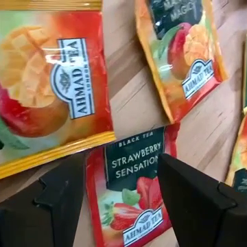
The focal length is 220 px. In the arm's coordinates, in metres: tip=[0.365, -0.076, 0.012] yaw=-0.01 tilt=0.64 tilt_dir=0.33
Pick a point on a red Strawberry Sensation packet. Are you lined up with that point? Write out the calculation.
Red Strawberry Sensation packet: at (132, 185)
Spot straight below the gripper: (117, 160)
Error right in the image ≈ 0.012 m
Error up in the image ≈ -0.017 m
Image right, in the arm's axes = (cos(yaw), sin(yaw)) = (cos(-0.01), sin(-0.01)) = (1.000, -0.010)
Image up, in the arm's axes = (-sin(yaw), cos(yaw)) = (0.010, 1.000)
Move = error right * image right + error up * image up = 0.012 * (1.000, -0.010) + (-0.017) * (0.010, 1.000) = (0.012, -0.017) m
Goal = tip + move = (0.365, -0.076) + (0.012, -0.017) = (0.377, -0.093) m
Length of the move = sqrt(0.012^2 + (-0.017)^2) = 0.021 m
Lined up (within 0.02 m)? 0.021 >= 0.02, so no
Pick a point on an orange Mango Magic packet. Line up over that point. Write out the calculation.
Orange Mango Magic packet: at (1, 89)
Spot straight below the gripper: (117, 160)
Error right in the image ≈ -0.053 m
Error up in the image ≈ 0.036 m
Image right, in the arm's axes = (cos(yaw), sin(yaw)) = (cos(-0.01), sin(-0.01)) = (1.000, -0.010)
Image up, in the arm's axes = (-sin(yaw), cos(yaw)) = (0.010, 1.000)
Move = error right * image right + error up * image up = -0.053 * (1.000, -0.010) + 0.036 * (0.010, 1.000) = (-0.053, 0.037) m
Goal = tip + move = (0.365, -0.076) + (-0.053, 0.037) = (0.312, -0.039) m
Length of the move = sqrt((-0.053)^2 + 0.037^2) = 0.065 m
Lined up before the move (within 0.02 m)? 0.065 >= 0.02, so no
